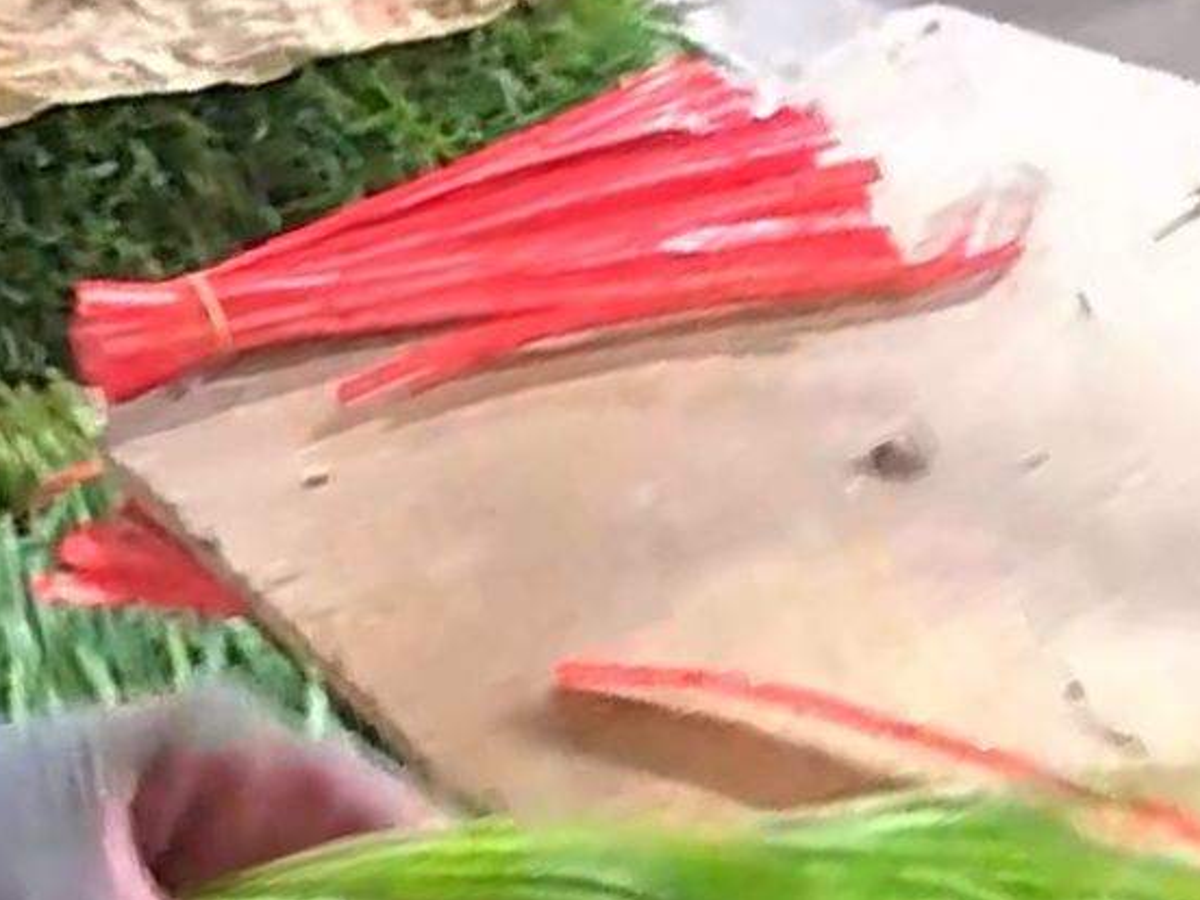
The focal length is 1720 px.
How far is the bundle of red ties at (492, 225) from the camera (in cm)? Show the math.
Endpoints: (103, 400), (1024, 224)
Actual span ≈ 40.6 cm
Span in the image = √((1024 − 103)² + (400 − 224)²) = 938 px
Depth = focal length × actual span / span in the image = 1720 × 40.6 / 938 = 74.4 cm
